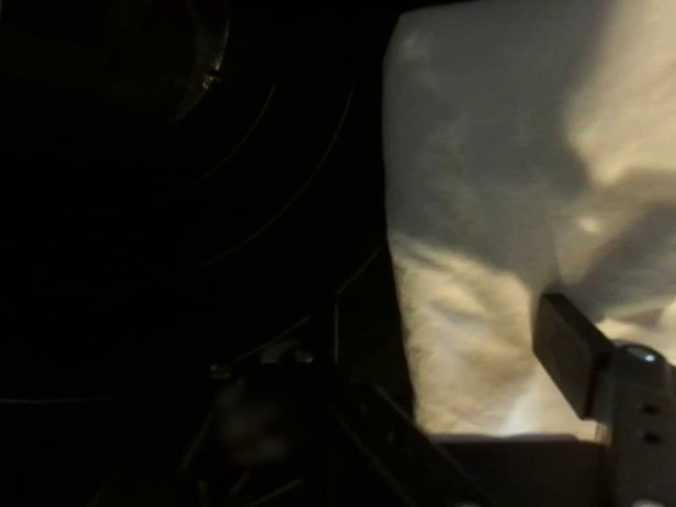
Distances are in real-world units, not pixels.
range pixel (358, 443) to pixel (578, 104) - 4.0 in.
shallower of pixel (451, 362) and pixel (578, 104) - Pixel (578, 104).
depth at pixel (622, 131) - 5.2 in.
line length pixel (622, 131) to pixel (451, 362) - 3.3 in.
pixel (482, 263)/pixel (358, 443) farther from lens - Pixel (482, 263).
